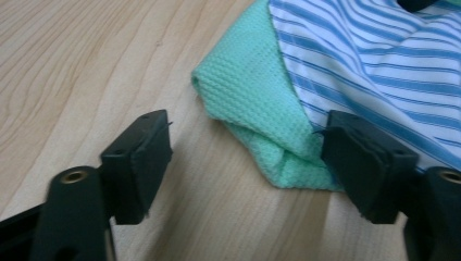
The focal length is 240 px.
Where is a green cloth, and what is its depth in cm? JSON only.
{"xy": [240, 81], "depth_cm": 9.4}
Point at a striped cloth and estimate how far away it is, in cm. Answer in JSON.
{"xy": [372, 57], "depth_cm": 11.4}
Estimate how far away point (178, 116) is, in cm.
11.3
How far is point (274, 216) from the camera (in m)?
0.10
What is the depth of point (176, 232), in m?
0.09
